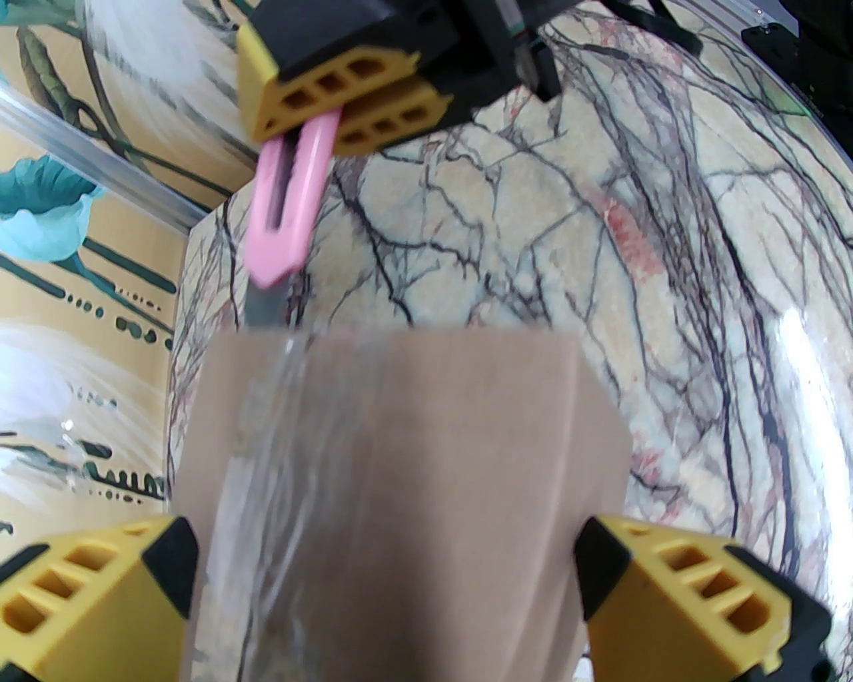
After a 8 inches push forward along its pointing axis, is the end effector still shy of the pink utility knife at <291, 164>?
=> nope
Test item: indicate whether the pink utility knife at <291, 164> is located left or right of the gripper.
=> left
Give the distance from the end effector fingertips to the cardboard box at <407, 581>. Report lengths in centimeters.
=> 1.5 centimeters
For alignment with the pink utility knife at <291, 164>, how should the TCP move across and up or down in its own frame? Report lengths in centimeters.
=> 2.3 centimeters left; 6.7 centimeters up
